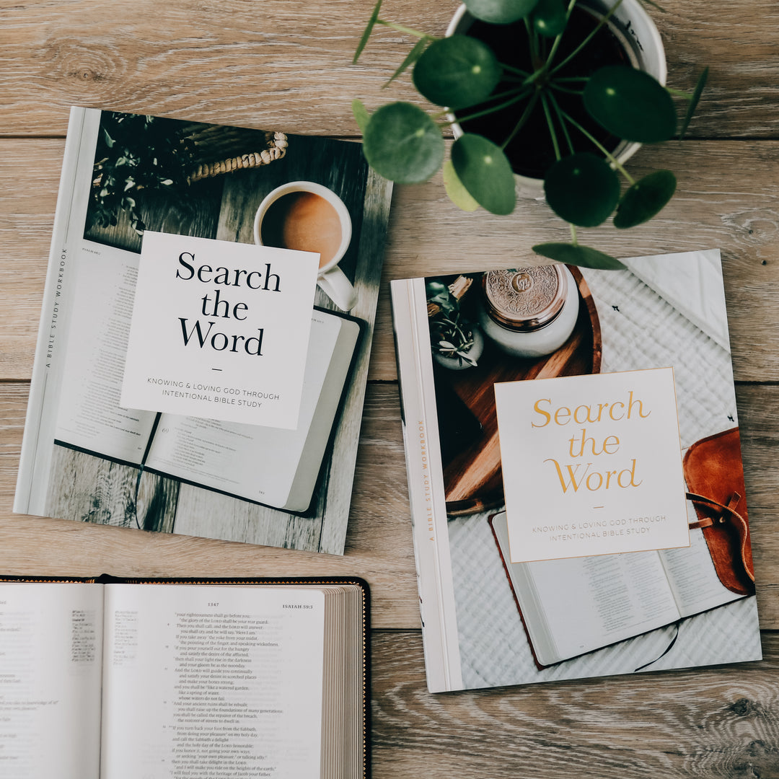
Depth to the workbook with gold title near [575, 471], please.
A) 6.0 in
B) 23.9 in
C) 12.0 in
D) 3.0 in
B) 23.9 in

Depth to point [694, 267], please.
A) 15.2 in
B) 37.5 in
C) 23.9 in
C) 23.9 in

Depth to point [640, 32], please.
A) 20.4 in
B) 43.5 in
A) 20.4 in

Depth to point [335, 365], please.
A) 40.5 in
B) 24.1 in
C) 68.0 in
B) 24.1 in

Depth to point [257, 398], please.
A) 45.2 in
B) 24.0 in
B) 24.0 in

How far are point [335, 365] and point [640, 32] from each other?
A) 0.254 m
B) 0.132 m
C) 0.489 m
A) 0.254 m

